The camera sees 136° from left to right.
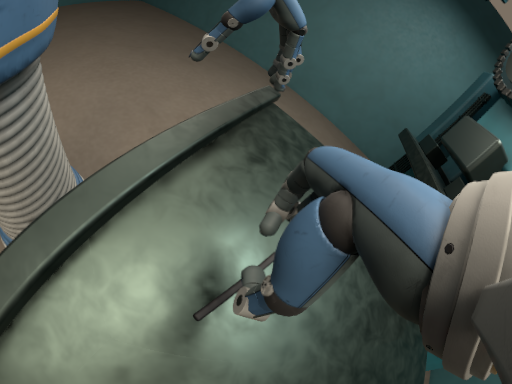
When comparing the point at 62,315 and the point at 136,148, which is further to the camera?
the point at 136,148

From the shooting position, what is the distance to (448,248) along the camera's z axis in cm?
5.0

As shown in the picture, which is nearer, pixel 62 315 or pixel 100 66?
pixel 62 315

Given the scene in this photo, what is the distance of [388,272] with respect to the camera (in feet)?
0.233

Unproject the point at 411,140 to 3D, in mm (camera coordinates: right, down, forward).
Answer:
(1298, -430, 1444)

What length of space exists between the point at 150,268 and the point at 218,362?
0.173 meters

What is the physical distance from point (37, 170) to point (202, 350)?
694mm

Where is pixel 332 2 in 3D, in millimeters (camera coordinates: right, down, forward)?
(1265, -3135, 2440)

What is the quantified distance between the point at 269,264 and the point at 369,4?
407.0 centimetres

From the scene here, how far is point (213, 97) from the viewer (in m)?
2.194

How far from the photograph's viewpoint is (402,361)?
0.394 metres

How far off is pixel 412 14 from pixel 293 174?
412.7 centimetres

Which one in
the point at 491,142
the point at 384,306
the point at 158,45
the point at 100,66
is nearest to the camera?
the point at 384,306

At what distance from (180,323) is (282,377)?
0.642 ft

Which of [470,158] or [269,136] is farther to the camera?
[470,158]

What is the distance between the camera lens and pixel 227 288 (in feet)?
1.057

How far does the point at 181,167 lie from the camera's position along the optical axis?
0.409 m

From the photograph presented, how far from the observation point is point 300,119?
9.905 ft

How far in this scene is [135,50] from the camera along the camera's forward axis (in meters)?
2.026

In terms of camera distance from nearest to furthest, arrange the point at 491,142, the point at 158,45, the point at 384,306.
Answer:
the point at 384,306 < the point at 491,142 < the point at 158,45

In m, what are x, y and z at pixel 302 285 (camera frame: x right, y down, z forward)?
(0.029, 0.058, 0.123)

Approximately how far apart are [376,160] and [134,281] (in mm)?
4361

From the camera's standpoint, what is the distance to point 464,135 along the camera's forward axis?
0.851 metres
